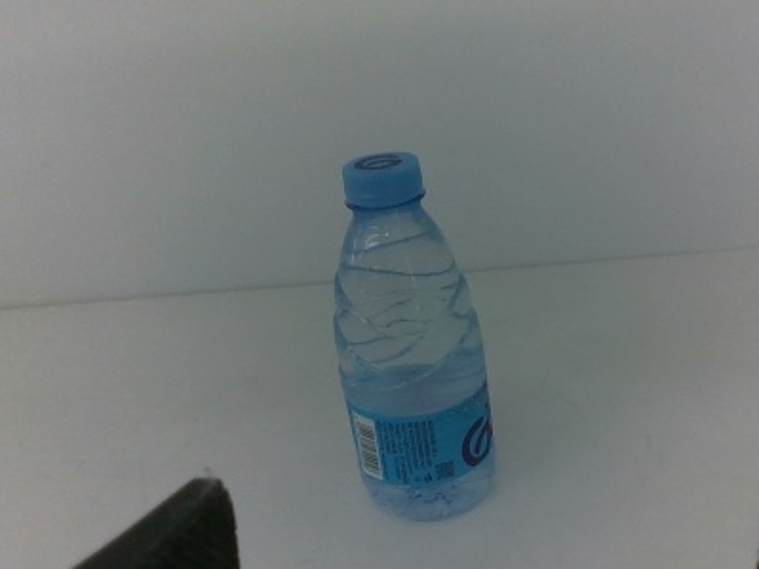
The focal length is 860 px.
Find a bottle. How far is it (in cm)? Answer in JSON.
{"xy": [408, 339], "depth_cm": 35.3}
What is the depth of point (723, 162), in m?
0.606
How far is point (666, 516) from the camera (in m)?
0.378
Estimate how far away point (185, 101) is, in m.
0.603
